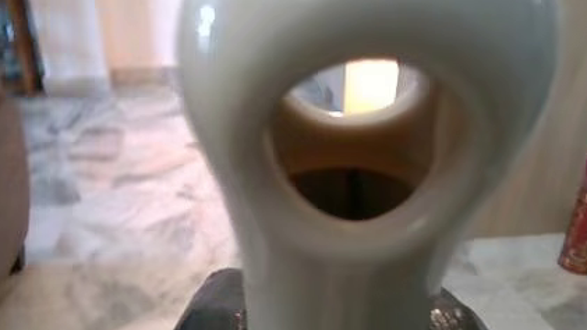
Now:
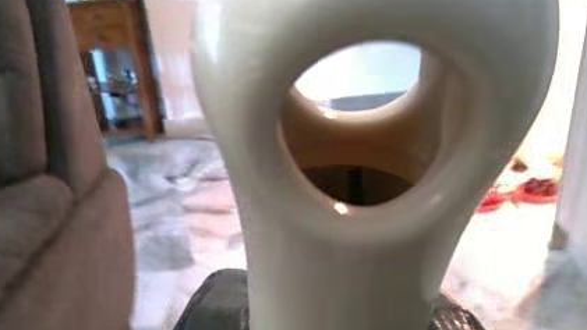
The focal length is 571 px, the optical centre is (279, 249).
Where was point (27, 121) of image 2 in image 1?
out of view
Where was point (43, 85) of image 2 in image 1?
out of view
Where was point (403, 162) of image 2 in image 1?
on the gripper
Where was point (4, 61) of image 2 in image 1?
out of view
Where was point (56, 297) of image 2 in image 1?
out of view
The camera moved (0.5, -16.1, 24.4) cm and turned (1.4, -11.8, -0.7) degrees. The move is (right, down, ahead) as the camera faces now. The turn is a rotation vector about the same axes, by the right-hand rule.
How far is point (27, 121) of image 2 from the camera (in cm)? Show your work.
In image 1: out of view, so can't triangulate
Depth by eye ≈ 91.6 cm
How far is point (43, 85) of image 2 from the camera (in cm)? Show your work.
In image 1: out of view, so can't triangulate
Depth by eye ≈ 95.9 cm
